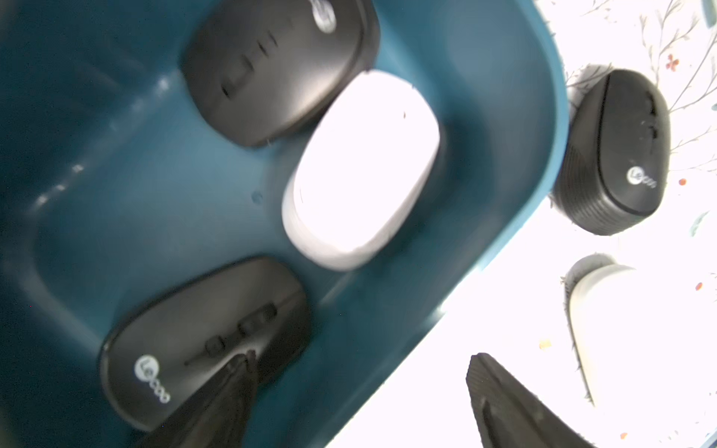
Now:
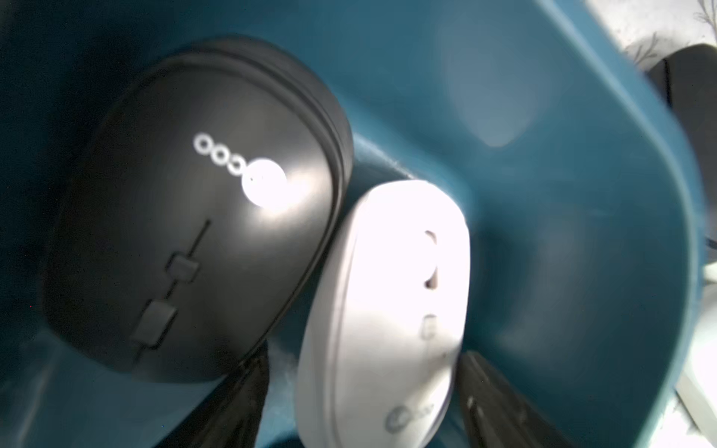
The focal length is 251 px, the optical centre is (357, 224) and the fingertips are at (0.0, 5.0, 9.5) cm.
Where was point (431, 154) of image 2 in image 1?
[426, 73]
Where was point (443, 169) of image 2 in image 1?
[430, 83]
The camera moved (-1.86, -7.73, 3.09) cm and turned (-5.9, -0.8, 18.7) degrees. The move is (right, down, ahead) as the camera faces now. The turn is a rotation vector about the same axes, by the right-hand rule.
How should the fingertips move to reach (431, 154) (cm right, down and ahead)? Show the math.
In image 1: (426, 73)
Lens distortion: small, but non-square pixels can throw off triangulation
Estimated depth ≈ 9.5 cm
Right of the camera ≈ 2.8 cm
Down from the camera ≈ -2.4 cm
From the fingertips = (right, down, depth) − fingertips = (2.8, -2.4, 9.5) − (0.0, 5.0, 9.5) = (2.8, -7.4, 0.0) cm
Between the fingers? no
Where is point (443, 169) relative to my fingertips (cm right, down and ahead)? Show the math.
In image 1: (430, 83)
Lens distortion: small
Corrected for the turn = (430, 83) rotated by (5.9, 0.8, -18.7) degrees = (382, 28)
Shift in y = 28 − 169 = -141 px
Pixels from centre = 28 − 224 = -196 px
Depth = (focal length × move down − pixels from centre × move ahead) / shift = (251 × (-7.73) − (-196) × 3.09) / (-141) = (-1940.23 − (-605.64)) / (-141) = -1334.59 / (-141) = 9.5 cm
Right of the camera ≈ 3.2 cm
Down from the camera ≈ -1.9 cm
From the fingertips = (right, down, depth) − fingertips = (3.2, -1.9, 9.5) − (0.0, 5.0, 9.5) = (3.2, -6.9, 0.0) cm
Between the fingers? no
